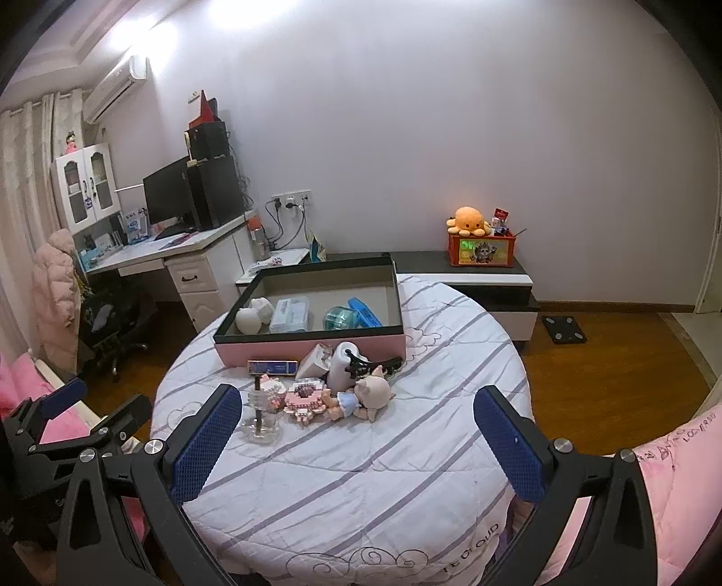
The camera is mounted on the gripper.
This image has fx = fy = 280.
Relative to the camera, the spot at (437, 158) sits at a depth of 121.2 cm.
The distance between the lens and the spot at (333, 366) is 33.1 cm.
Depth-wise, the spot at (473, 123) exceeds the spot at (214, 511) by 86.5 cm.
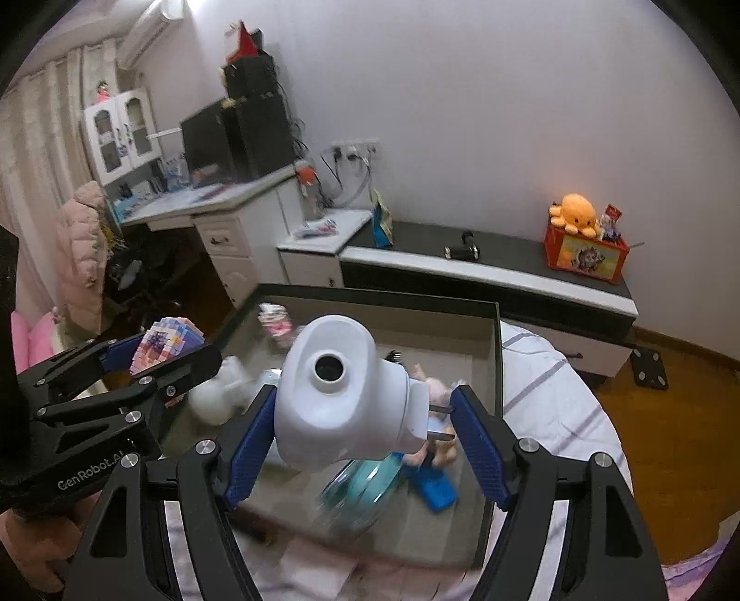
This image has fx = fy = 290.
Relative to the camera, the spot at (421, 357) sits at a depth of 29.0 cm.
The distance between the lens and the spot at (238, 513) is 17.4 cm.
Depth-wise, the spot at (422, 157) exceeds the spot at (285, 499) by 84.0 cm.
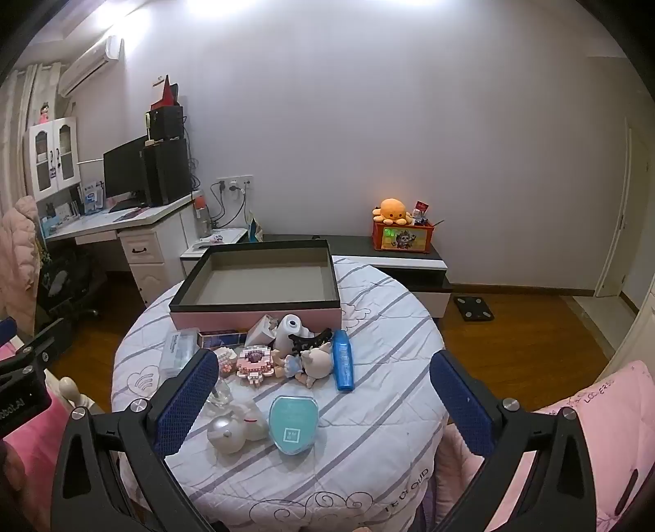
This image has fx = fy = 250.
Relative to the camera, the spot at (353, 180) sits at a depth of 138.2 cm.
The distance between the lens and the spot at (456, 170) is 127.9 cm.
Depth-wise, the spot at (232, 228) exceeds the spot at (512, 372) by 52.4 cm.
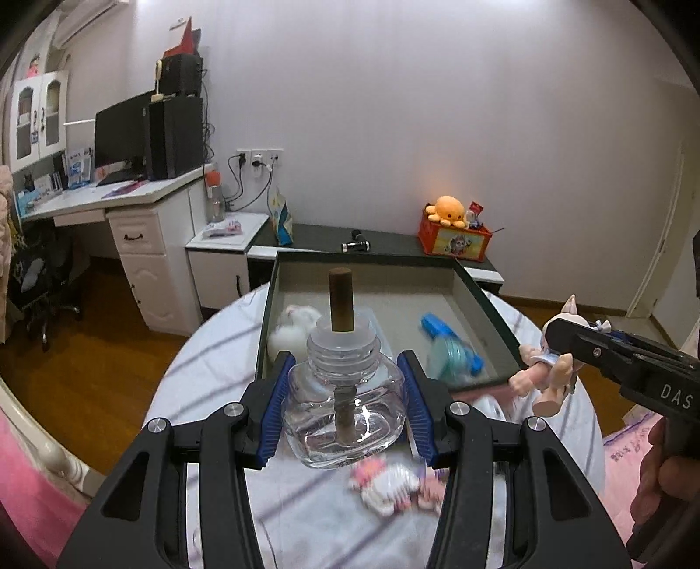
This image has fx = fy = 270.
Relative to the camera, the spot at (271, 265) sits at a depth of 110.7 cm.
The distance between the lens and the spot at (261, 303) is 36.0 cm.
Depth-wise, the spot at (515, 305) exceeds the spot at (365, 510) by 146.3 cm.
